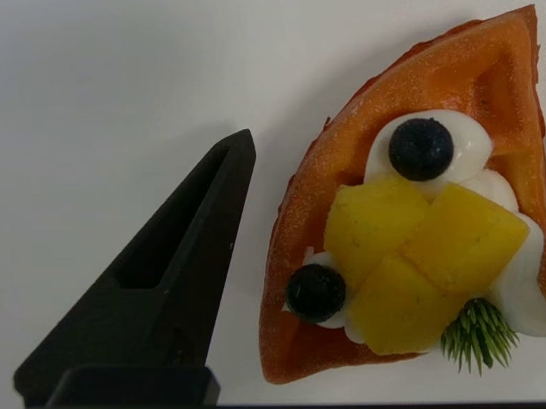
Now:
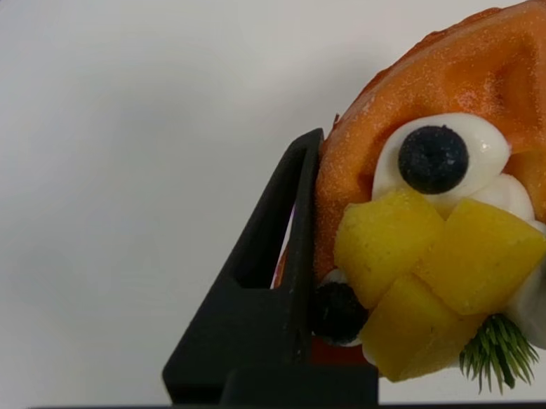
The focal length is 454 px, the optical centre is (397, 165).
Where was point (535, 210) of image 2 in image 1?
moved
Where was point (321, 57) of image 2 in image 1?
[353, 11]
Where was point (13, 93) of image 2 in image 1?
out of view
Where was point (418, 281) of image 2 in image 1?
moved
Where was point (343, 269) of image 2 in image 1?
on the gripper
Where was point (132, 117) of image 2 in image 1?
[52, 71]
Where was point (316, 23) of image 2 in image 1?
out of view
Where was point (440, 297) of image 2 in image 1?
moved
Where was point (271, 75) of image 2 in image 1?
[275, 30]
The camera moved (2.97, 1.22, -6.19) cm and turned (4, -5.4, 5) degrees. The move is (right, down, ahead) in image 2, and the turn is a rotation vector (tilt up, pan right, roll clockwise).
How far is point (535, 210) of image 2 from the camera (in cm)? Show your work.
Same point in image 1: it moved, so can't triangulate
Estimated depth ≈ 10.3 cm
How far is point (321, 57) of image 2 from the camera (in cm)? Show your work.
Same point in image 1: (353, 11)
Lens distortion: small
Without the rotation = (353, 11) rotated by (-4, 5.4, -5) degrees = (385, 49)
Parallax in x = 385 - 321 = 64 px
Pixels from centre = 385 - 397 = -12 px
Depth = (focal length * move right - pixels from centre * move ahead) / parallax = (454 * 2.97 - (-12) * (-6.19)) / 64 = (1348.38 - 74.28) / 64 = 1274.1 / 64 = 19.9 cm
